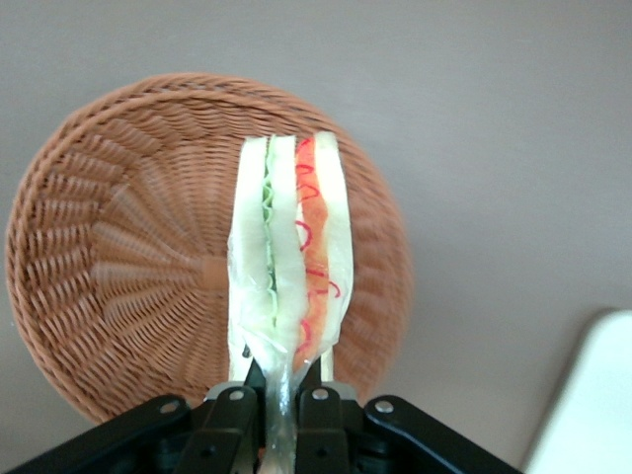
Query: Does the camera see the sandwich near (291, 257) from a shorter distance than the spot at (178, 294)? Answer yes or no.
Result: yes
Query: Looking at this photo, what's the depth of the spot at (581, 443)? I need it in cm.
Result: 36.2 centimeters
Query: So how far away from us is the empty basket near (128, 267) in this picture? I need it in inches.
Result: 12.5 inches
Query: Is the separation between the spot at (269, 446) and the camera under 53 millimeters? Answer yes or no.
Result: no
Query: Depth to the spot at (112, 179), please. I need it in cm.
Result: 30.3 centimeters
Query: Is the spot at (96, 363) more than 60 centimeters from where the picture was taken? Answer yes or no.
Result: no
